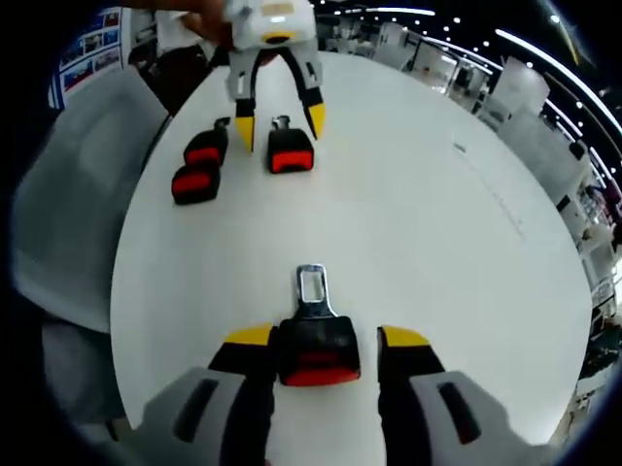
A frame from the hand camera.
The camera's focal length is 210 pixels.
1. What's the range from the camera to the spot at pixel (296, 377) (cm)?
10 centimetres
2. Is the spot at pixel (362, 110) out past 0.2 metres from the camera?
yes
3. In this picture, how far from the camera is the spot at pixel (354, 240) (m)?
0.18 metres
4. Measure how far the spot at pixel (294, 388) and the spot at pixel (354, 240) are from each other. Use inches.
5 inches
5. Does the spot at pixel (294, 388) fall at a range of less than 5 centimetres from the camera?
no
